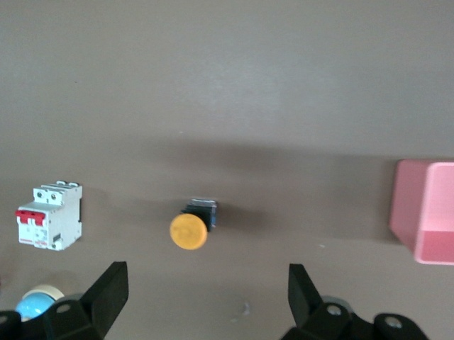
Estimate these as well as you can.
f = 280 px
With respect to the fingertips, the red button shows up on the left side of the frame.
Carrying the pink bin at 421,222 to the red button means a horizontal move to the left in the frame.
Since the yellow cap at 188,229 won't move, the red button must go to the right in the image to meet it.
